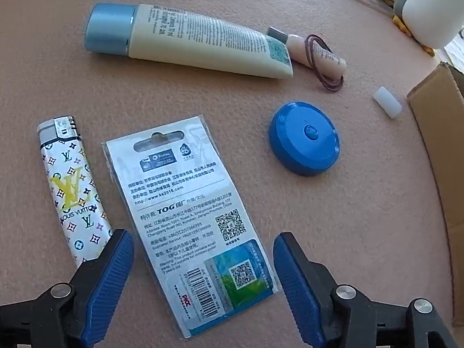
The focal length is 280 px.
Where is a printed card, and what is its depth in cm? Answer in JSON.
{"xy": [191, 228], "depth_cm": 13.7}
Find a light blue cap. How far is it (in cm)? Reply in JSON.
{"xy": [109, 29], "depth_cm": 15.3}
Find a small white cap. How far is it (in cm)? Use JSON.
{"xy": [388, 102], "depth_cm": 21.9}
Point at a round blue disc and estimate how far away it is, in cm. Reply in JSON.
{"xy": [306, 139], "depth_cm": 16.8}
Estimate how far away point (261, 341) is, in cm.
12.5
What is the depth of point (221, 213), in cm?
14.4
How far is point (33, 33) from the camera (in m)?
0.171
